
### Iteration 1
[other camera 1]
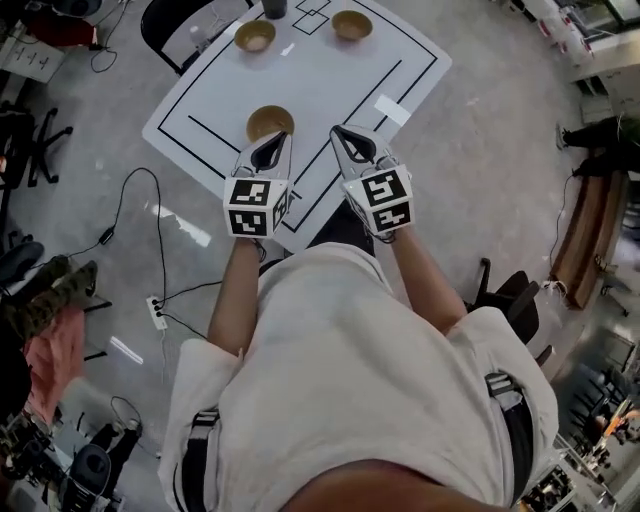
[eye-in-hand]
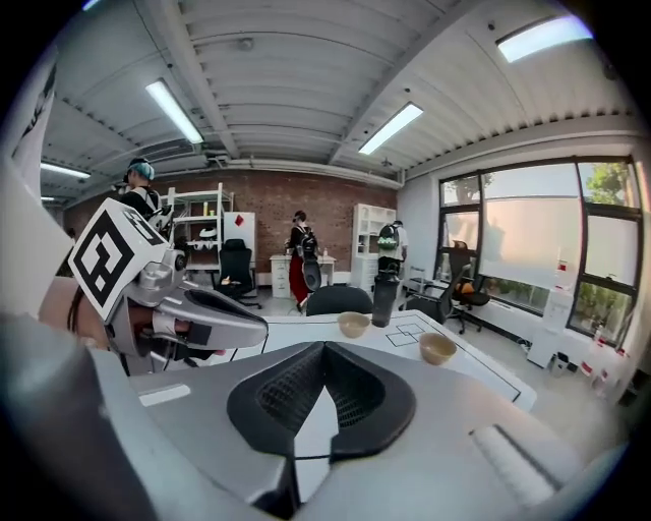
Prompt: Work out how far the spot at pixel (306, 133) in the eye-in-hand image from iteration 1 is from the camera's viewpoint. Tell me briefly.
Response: Estimated at 205 centimeters.

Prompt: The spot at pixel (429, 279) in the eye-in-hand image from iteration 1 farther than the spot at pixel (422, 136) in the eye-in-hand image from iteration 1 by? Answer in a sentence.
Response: I'd say 106 centimeters.


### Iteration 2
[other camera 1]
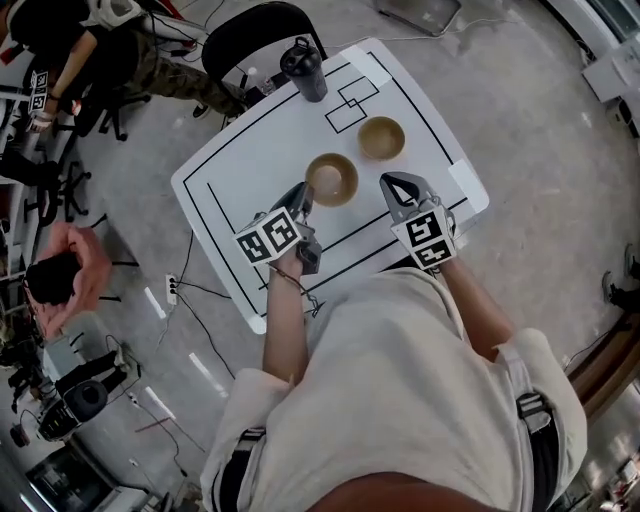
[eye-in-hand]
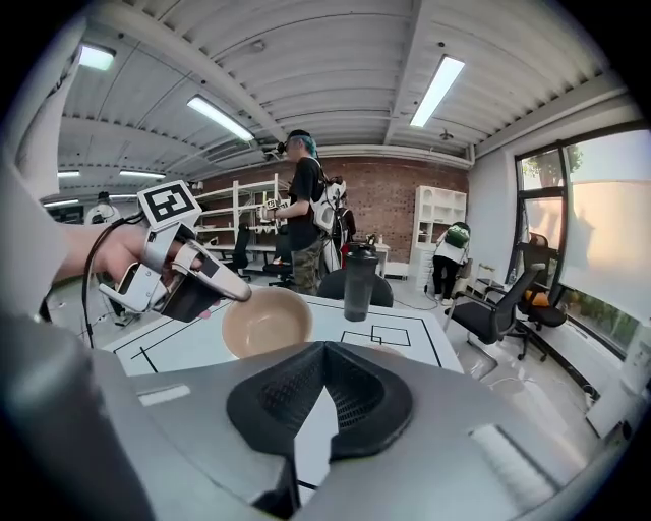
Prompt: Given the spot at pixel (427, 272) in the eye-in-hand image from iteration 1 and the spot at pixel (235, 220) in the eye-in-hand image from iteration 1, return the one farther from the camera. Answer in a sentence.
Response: I think the spot at pixel (427, 272) in the eye-in-hand image from iteration 1.

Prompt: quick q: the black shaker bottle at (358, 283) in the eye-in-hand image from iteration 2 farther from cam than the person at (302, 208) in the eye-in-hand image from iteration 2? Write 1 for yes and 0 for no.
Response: 0

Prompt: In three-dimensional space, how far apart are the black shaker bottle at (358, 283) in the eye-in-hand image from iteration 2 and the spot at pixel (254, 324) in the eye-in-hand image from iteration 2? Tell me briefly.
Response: About 26 centimeters apart.

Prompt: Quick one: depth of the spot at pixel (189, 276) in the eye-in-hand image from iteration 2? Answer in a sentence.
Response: The depth is 16 centimeters.

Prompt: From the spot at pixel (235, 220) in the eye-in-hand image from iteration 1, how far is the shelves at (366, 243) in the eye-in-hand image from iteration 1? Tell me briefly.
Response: Straight line: 268 centimeters.

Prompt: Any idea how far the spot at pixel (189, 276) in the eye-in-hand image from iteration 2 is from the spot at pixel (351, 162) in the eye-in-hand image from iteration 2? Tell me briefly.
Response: roughly 349 centimeters

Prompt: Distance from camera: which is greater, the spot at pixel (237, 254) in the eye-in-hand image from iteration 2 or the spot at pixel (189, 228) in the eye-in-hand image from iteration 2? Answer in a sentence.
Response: The farther one is the spot at pixel (237, 254) in the eye-in-hand image from iteration 2.

